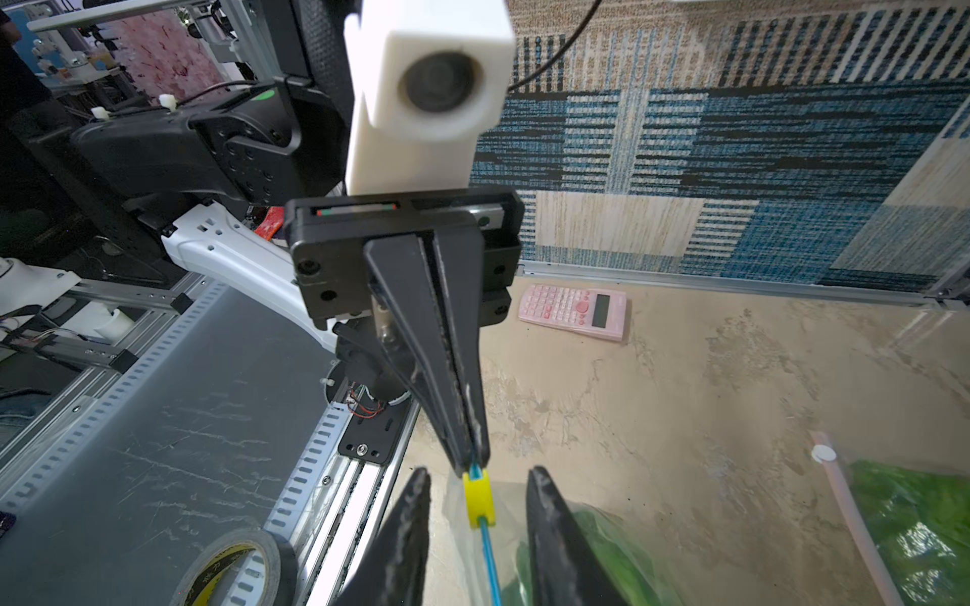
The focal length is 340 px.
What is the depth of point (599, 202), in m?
0.563
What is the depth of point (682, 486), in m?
0.366
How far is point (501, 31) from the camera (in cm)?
8.0
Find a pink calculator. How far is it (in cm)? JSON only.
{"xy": [581, 310], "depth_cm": 51.6}
